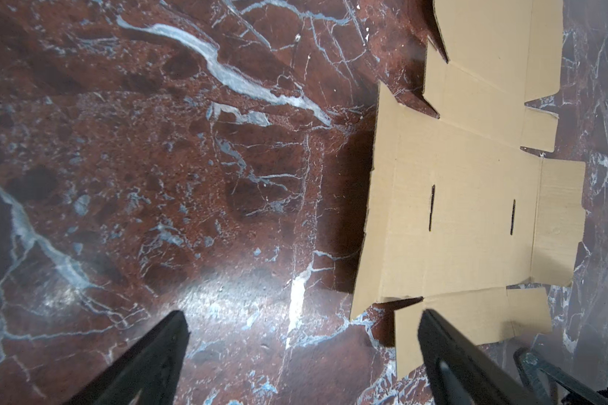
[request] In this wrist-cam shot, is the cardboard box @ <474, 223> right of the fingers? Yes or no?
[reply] yes
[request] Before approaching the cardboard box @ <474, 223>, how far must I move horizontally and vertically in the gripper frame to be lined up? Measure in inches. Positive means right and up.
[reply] [6.9, -2.4]
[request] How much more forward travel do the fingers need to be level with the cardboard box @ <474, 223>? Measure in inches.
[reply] 5.7
